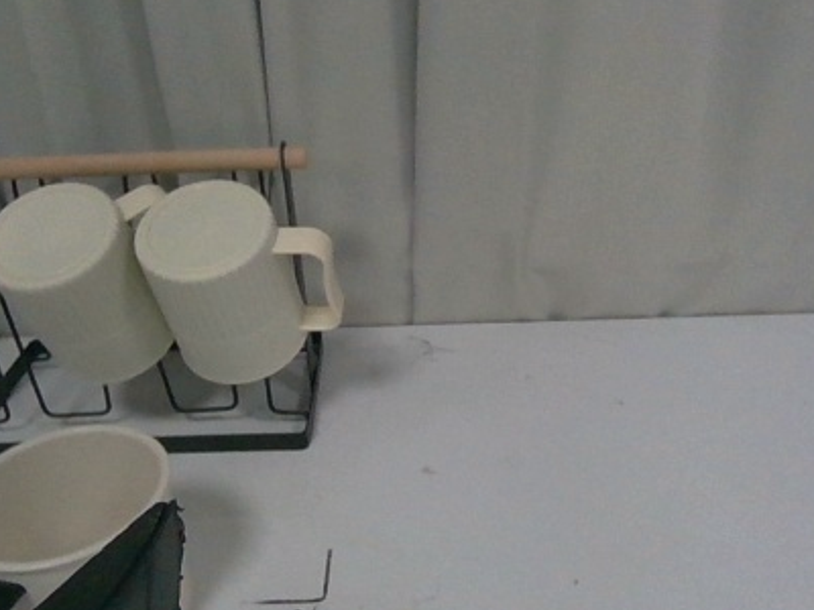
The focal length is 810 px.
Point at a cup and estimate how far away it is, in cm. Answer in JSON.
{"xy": [57, 249], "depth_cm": 41.5}
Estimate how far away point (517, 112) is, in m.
0.517
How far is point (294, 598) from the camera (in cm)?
41.1
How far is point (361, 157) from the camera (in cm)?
54.0
